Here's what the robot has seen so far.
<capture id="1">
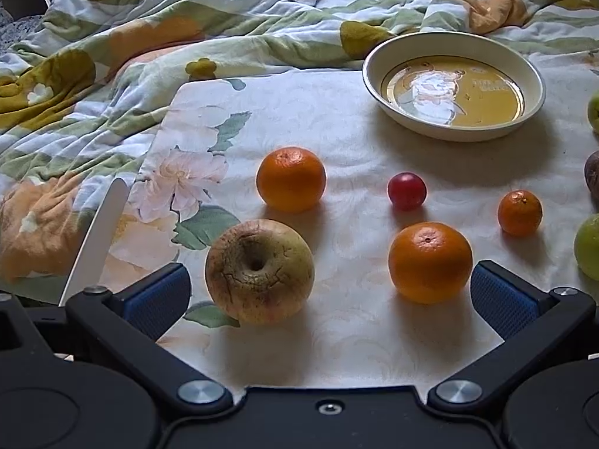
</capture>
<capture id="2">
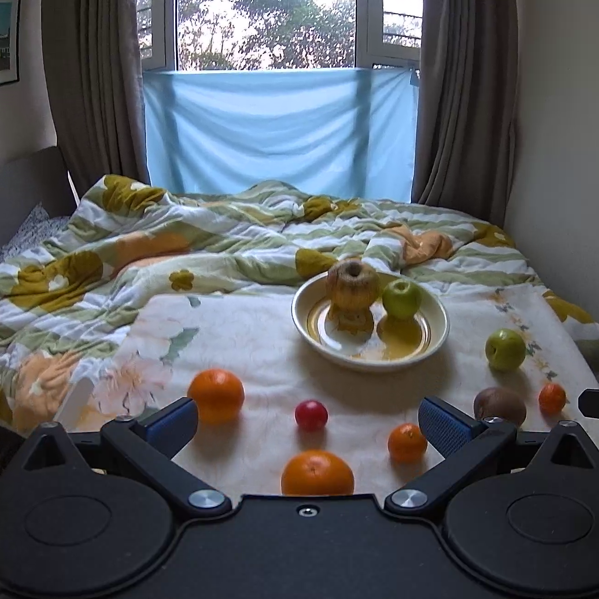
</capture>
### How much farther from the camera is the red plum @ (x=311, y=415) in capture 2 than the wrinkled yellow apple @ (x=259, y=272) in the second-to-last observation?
48 mm

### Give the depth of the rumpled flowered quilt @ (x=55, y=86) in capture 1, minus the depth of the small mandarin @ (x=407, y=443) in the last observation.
612 mm

